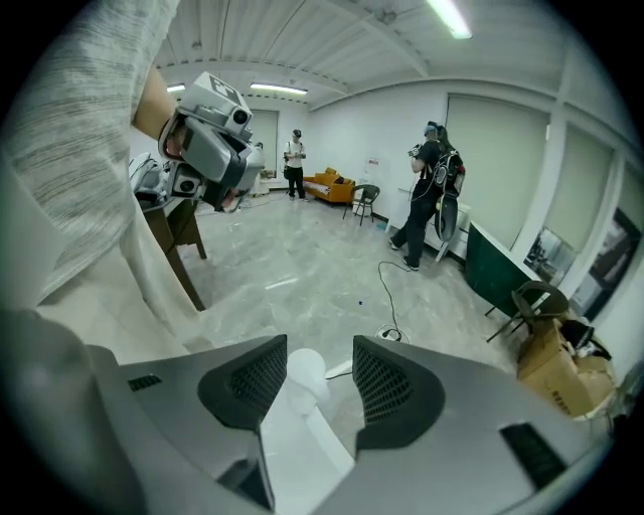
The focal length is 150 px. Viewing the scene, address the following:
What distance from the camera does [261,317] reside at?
963 mm

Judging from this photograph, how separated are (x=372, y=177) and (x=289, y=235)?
2.046m

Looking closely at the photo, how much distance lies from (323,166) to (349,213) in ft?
6.627

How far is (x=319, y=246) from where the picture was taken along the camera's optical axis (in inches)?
70.90

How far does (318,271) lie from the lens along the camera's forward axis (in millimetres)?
1433

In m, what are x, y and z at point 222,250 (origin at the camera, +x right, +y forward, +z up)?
(-1.062, 1.573, 0.106)

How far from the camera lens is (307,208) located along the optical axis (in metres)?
3.076

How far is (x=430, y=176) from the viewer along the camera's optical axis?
3.790 feet

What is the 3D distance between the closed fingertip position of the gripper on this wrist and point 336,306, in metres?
1.049

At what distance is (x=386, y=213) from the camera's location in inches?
109.95

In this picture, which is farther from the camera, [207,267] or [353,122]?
[353,122]

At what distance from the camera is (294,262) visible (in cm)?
151.9

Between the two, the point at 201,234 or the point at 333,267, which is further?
the point at 201,234

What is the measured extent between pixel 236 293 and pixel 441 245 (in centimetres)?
236.7

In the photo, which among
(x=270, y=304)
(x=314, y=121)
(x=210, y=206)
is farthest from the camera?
(x=314, y=121)

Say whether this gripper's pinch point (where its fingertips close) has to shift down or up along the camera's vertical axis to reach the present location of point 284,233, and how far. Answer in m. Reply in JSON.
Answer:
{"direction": "up", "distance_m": 0.411}

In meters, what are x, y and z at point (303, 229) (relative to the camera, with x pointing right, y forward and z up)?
(-0.190, 2.168, 0.440)

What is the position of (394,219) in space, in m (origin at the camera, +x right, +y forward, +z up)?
(1.240, 2.213, 0.641)

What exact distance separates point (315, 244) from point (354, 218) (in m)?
1.354

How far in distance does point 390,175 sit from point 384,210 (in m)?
0.690

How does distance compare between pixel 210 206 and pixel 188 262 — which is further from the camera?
pixel 210 206

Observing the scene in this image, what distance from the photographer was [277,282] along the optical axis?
49.67 inches

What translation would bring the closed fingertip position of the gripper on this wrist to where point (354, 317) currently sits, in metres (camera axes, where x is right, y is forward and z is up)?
(0.279, 0.926, -0.355)

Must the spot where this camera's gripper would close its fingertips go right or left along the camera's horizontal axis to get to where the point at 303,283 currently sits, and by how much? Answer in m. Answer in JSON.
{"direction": "left", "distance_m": 0.105}

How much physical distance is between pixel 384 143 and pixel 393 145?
206 mm

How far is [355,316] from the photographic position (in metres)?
1.037

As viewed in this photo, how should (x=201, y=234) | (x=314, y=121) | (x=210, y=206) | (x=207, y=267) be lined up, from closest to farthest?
(x=207, y=267) < (x=201, y=234) < (x=210, y=206) < (x=314, y=121)
